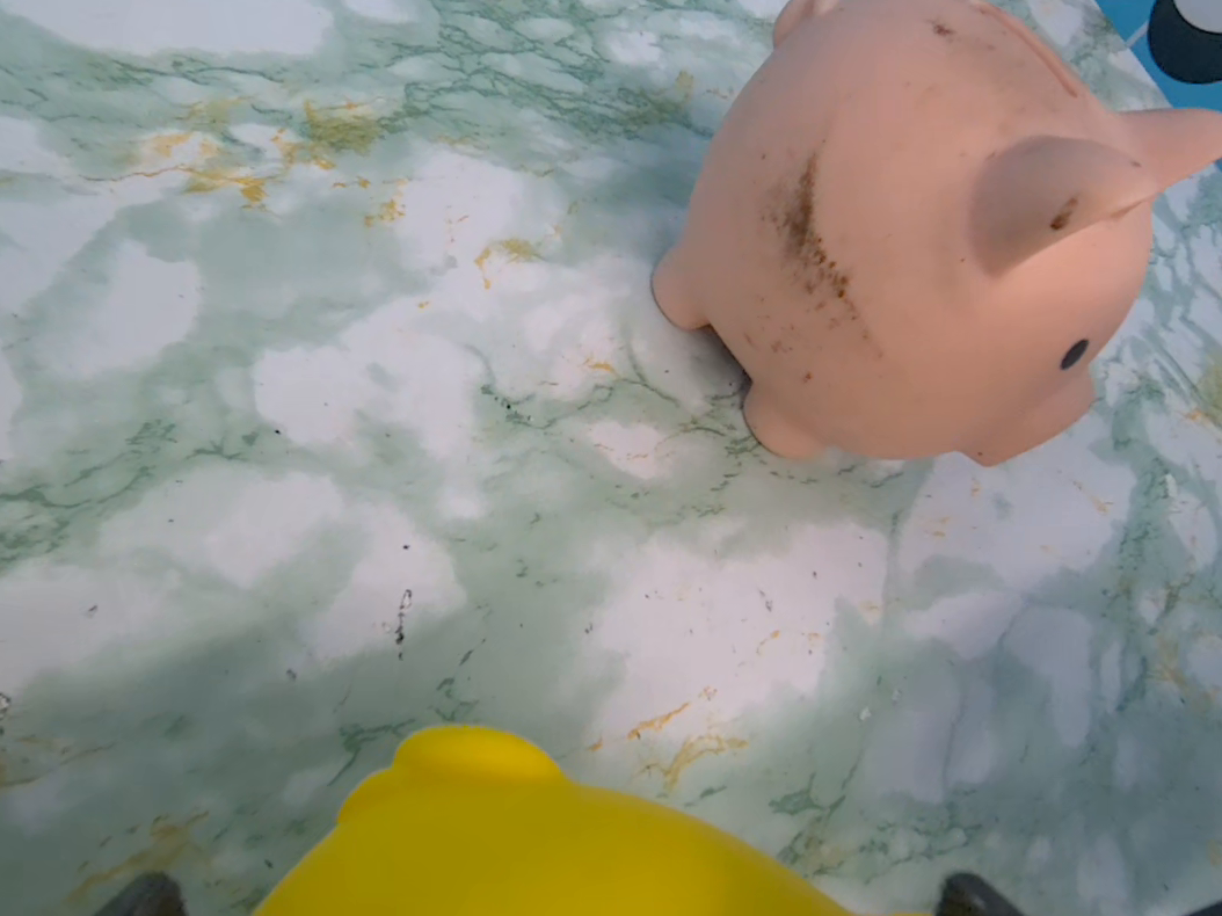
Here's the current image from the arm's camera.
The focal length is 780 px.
What's the minimum gripper opening that fits around the pale pink piggy bank at (918, 234)?
A: 50 millimeters
B: 103 millimeters
B
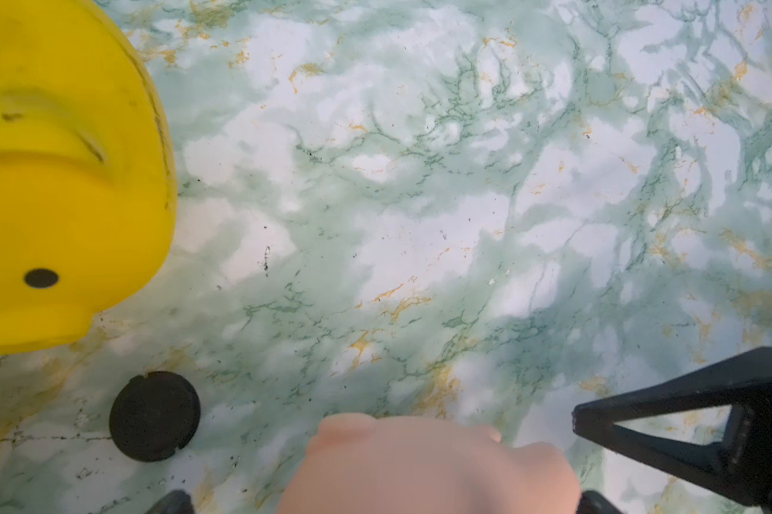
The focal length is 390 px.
What's the minimum gripper opening that fits around the black disc at (156, 408)?
A: 68 millimeters
B: 134 millimeters
C: 35 millimeters
C
